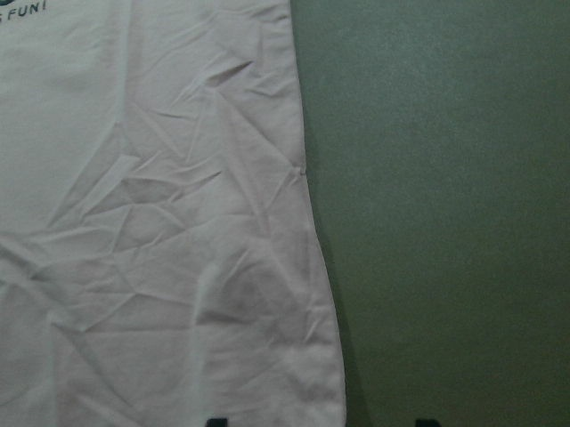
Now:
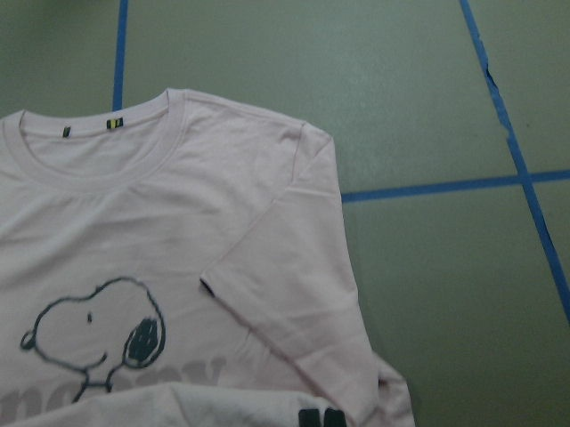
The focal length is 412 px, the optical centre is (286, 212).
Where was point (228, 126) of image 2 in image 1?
out of view
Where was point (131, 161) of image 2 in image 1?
out of view
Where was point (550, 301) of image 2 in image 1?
out of view
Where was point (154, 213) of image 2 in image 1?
out of view
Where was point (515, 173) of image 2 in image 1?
out of view
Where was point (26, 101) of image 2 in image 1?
out of view
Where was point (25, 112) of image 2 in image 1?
out of view
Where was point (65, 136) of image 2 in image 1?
out of view
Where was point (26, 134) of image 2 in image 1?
out of view
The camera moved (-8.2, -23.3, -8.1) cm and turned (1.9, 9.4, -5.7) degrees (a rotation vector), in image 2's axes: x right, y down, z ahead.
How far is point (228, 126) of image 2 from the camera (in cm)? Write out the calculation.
Match in image 1: out of view, so can't triangulate
Depth ≈ 42.3 cm
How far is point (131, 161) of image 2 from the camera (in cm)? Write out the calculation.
Match in image 1: out of view, so can't triangulate
Depth ≈ 40.9 cm
